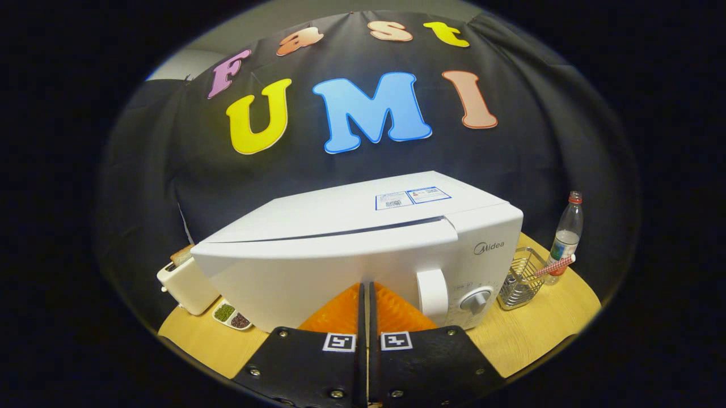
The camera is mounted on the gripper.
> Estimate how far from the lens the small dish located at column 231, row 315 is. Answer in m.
Approx. 0.285 metres
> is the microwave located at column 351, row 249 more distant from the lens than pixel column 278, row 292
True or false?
False
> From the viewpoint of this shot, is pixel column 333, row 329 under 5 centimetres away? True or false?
False
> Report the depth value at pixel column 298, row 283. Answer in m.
Approx. 0.140 metres
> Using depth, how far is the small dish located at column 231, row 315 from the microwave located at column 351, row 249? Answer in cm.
Approx. 44.7 centimetres
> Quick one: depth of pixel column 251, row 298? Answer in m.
Approx. 0.165 metres
